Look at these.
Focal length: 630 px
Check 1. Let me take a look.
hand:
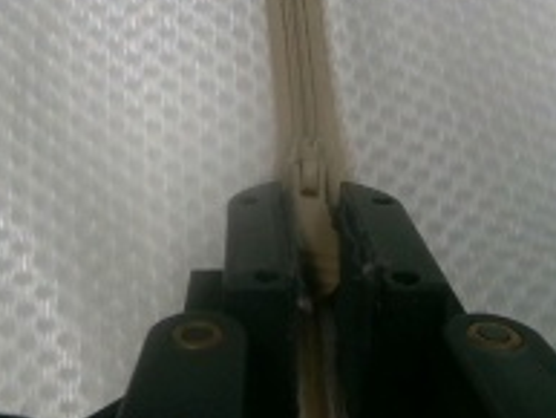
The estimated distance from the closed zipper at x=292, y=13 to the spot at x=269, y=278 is 0.054 metres.
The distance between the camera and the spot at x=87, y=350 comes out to 0.103 metres.
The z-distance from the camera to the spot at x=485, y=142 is 0.129 metres.
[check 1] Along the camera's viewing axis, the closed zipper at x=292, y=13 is 0.109 metres out.
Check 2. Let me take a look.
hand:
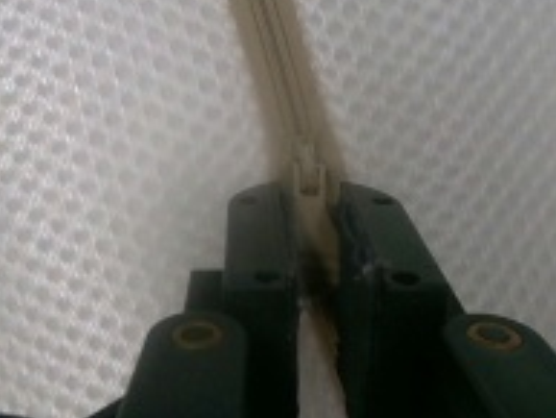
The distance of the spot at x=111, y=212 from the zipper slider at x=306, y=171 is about 0.040 metres.
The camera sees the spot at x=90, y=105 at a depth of 0.120 metres.
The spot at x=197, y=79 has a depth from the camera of 0.107 metres.
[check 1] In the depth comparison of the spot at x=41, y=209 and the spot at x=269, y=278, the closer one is the spot at x=269, y=278.
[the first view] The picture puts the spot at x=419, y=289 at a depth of 0.073 metres.
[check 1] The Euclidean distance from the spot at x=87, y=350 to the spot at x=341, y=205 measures 0.048 metres.
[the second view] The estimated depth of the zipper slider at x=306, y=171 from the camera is 0.104 metres.
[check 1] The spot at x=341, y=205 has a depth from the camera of 0.095 metres.
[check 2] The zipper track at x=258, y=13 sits 0.111 metres from the camera.
